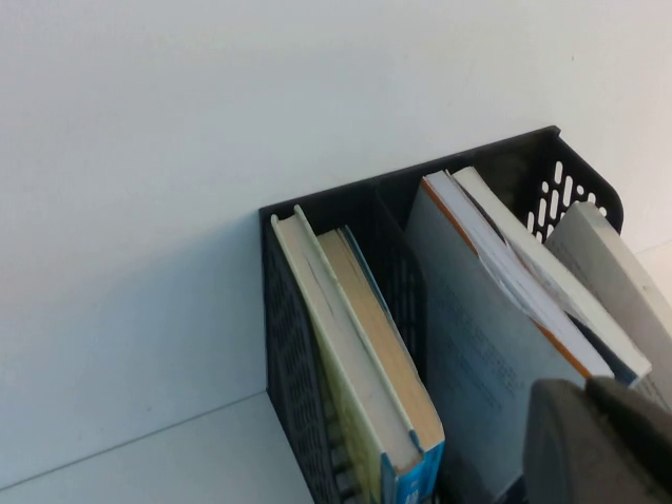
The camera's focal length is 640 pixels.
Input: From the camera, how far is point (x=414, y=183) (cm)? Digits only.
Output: 45.8
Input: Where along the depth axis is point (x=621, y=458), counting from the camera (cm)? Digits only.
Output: 8.3
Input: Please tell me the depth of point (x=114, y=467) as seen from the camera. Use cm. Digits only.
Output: 60.7
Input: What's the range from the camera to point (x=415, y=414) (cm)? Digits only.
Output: 34.5
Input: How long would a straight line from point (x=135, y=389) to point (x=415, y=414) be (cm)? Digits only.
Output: 29.1
